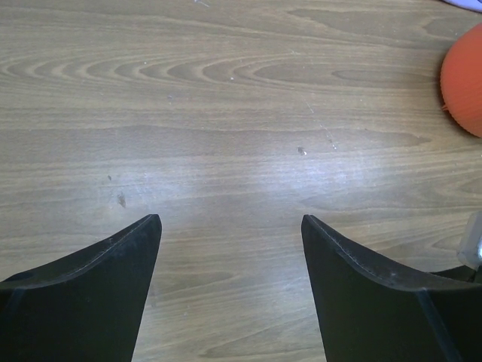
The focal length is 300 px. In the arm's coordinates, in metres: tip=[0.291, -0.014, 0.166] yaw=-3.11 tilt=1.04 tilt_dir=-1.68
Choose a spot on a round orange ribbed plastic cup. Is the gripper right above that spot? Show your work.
Round orange ribbed plastic cup: at (461, 77)
Going straight down, the gripper lands at: (202, 224)
Error right in the picture ≈ 0.286 m
Error up in the picture ≈ 0.166 m
Picture right, in the arm's axes = (cos(yaw), sin(yaw)) = (cos(-3.11), sin(-3.11)) = (-1.000, -0.032)
Picture up, in the arm's axes = (-sin(yaw), cos(yaw)) = (0.032, -1.000)
Move = error right * picture right + error up * picture up = 0.286 * (-1.000, -0.032) + 0.166 * (0.032, -1.000) = (-0.281, -0.175) m
Target = tip + move = (0.291, -0.014) + (-0.281, -0.175) = (0.010, -0.189) m
Distance to move = sqrt((-0.281)^2 + (-0.175)^2) = 0.331 m
Lined up (within 0.02 m)? 0.331 >= 0.02, so no
